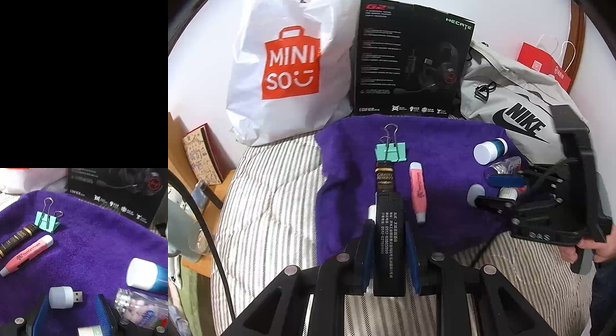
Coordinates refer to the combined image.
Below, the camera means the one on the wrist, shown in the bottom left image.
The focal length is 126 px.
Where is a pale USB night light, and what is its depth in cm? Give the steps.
Location: (64, 296)
Edges: (65, 286), (65, 309)
Apparent size = 309 − 286 = 23 px
Physical size ≈ 2.3 cm
Distance from the camera = focal length × physical size / apparent size = 126 × 2.3 / 23 = 12.6 cm
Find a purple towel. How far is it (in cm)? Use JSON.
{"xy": [89, 240], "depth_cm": 19.0}
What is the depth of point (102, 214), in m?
0.188
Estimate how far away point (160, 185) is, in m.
0.144
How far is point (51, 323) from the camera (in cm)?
12.4
